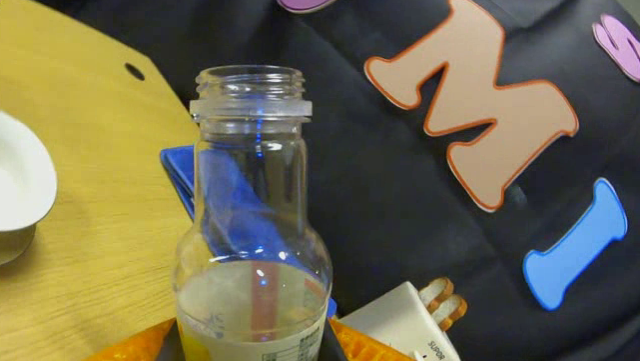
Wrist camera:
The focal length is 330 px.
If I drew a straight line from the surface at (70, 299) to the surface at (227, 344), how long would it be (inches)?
6.8 inches
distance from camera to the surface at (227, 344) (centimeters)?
It's 8.1 centimeters away.
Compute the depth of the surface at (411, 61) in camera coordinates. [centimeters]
The depth is 56.3 centimeters.
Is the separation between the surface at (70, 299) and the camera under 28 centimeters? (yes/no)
yes
